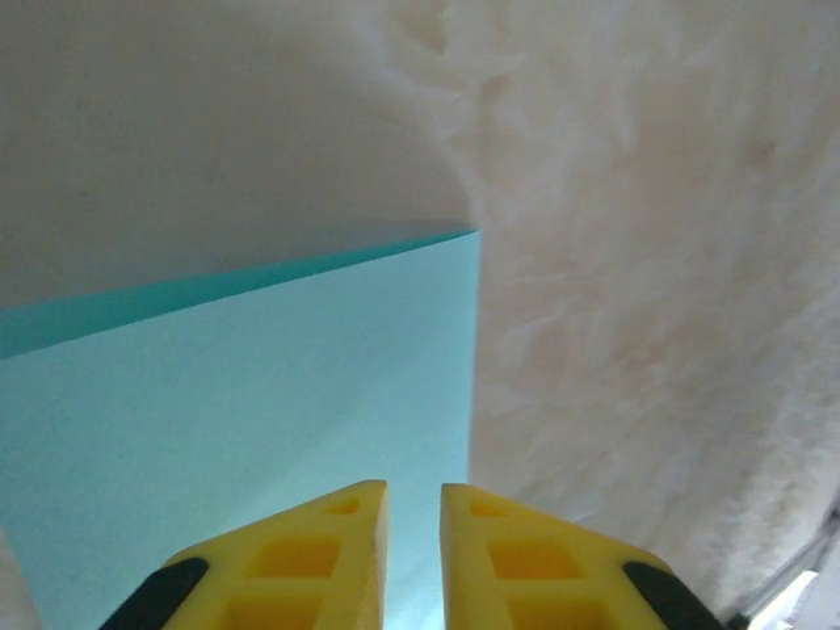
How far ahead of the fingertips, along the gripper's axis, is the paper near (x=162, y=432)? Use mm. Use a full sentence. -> Moving straight along its axis, the tool tip reaches the level of the paper near (x=162, y=432) after 6mm.
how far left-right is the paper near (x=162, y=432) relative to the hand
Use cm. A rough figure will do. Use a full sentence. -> The left-right offset of the paper near (x=162, y=432) with respect to the end effector is 5cm left.
